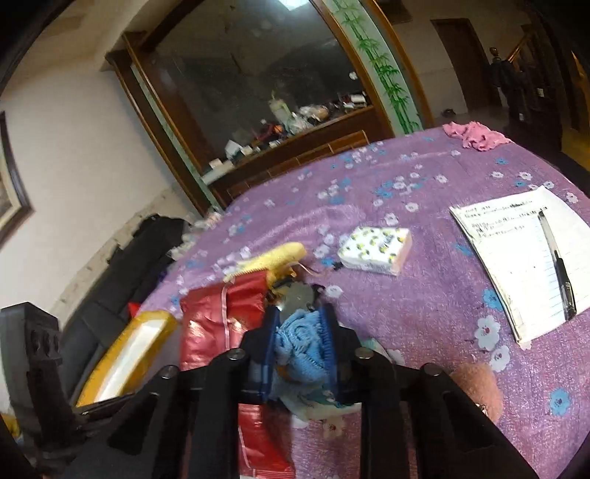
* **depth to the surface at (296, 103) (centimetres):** 111.2
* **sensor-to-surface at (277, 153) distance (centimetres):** 121.8
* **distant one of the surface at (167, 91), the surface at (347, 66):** surface at (167, 91)
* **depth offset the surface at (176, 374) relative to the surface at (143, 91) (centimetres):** -110.0
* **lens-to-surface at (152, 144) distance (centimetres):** 162.0
